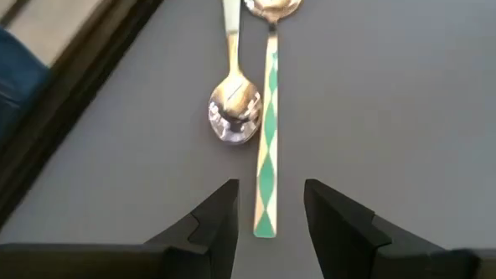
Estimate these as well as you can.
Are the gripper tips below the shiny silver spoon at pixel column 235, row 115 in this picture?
Yes.
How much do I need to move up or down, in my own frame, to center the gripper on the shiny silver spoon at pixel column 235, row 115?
2 cm up.
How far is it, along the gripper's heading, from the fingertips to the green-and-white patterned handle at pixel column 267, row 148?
3 cm.
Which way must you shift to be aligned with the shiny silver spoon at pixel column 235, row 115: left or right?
Left.
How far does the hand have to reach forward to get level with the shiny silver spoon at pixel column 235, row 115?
4 cm.
